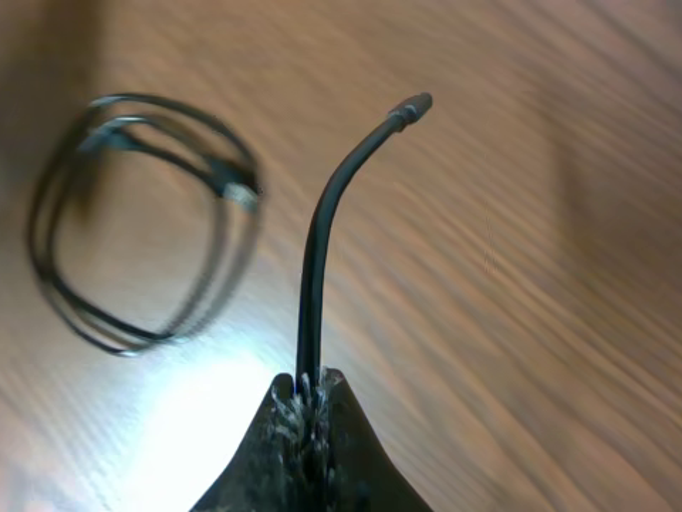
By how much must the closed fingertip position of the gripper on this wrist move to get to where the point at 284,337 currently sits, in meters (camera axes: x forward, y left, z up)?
(0.167, 0.023, -0.012)

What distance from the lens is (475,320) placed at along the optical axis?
246 mm

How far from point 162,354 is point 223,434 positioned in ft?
0.198

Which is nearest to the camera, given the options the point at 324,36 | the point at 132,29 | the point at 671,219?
the point at 671,219

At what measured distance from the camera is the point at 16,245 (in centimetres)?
29.7

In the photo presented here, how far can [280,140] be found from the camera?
272 mm

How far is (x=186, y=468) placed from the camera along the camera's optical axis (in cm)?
26.5

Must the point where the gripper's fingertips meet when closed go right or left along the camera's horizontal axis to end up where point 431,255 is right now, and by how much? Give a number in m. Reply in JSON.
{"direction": "right", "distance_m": 0.057}

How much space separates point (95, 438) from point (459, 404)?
0.723ft

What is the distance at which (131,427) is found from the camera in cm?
27.3

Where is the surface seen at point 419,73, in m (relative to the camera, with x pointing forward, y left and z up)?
(0.262, -0.043, 0.102)

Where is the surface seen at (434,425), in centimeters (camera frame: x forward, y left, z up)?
(24.5, -4.8, -8.8)

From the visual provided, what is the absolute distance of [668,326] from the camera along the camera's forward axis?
232 mm

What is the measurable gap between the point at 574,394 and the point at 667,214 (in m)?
0.098

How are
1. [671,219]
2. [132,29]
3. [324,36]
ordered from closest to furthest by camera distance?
[671,219]
[324,36]
[132,29]

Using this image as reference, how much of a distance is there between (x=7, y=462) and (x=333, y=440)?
32.6cm

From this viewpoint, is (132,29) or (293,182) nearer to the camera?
(293,182)

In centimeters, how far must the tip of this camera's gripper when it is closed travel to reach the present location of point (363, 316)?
16.2

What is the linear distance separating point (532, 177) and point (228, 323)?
18.5 centimetres

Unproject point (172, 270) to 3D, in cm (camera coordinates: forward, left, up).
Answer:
(27.6, 10.4, -0.9)

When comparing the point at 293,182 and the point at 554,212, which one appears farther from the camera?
the point at 293,182

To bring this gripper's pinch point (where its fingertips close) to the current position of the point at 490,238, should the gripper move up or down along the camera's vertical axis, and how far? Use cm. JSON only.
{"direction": "up", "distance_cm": 4.4}

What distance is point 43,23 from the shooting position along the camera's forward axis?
30.9 centimetres

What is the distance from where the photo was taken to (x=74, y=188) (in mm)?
293

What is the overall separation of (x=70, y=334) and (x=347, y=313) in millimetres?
182

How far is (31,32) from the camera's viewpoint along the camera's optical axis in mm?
310

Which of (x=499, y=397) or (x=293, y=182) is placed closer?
(x=499, y=397)
